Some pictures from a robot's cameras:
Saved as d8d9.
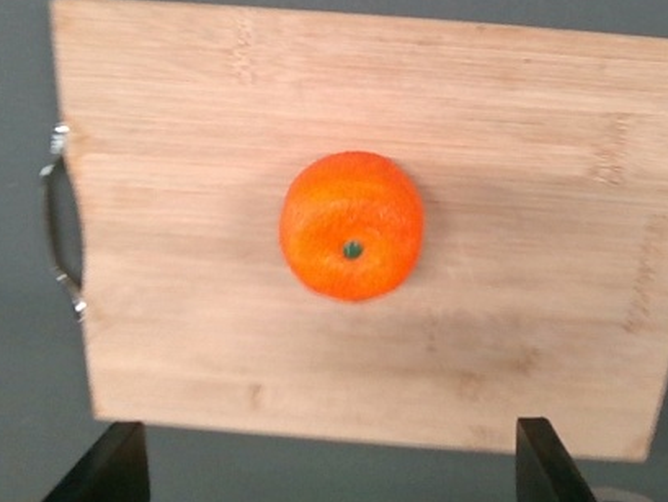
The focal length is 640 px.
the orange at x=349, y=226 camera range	27.2 cm.
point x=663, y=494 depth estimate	38.7 cm.
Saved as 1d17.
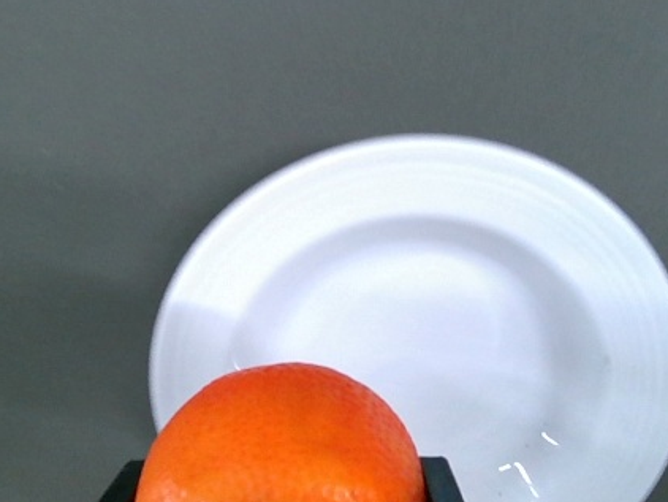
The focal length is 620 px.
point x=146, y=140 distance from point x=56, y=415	14.7 cm.
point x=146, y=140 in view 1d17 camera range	25.7 cm.
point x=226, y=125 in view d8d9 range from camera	31.6 cm.
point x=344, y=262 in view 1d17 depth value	25.5 cm.
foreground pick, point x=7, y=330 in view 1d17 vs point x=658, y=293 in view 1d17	Point x=658, y=293 in view 1d17.
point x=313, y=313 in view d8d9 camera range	35.1 cm.
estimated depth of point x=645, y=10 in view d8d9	28.5 cm.
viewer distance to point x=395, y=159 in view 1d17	22.4 cm.
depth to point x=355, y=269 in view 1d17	25.9 cm.
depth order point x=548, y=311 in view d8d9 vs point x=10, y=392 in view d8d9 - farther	Point x=10, y=392 in view d8d9.
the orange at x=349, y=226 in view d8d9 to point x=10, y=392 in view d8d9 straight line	26.0 cm.
